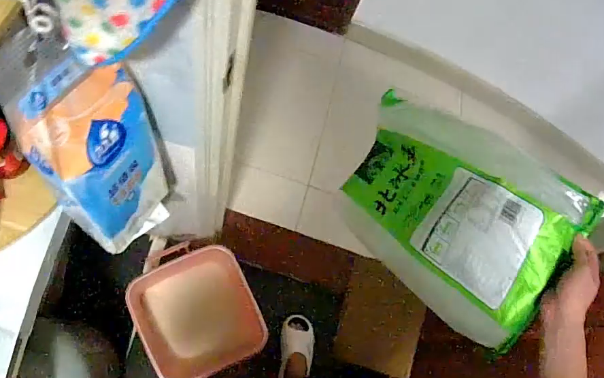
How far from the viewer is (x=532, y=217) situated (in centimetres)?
50.8

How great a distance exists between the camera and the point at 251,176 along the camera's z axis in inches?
63.74

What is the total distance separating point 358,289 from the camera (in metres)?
1.375

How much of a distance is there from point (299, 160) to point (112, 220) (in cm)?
104.0

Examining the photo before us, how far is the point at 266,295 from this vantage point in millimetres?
1478

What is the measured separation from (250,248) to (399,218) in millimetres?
875

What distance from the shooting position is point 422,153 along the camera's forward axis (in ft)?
2.505

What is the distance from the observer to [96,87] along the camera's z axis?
1.458ft

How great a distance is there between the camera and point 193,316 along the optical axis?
1.123m

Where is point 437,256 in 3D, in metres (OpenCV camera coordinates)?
(0.212, 0.094, 0.617)

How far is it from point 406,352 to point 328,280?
1.199ft

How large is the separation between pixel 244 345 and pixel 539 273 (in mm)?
861

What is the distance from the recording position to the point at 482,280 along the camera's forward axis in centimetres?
54.6

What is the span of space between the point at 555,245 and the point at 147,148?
0.593 metres

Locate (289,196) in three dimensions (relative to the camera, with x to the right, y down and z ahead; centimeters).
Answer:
(-4.5, 2.9, 154.4)

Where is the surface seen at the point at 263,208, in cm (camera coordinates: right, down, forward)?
(-14.3, 7.2, 153.7)

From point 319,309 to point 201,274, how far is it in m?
0.473

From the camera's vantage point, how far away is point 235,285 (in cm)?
112.6
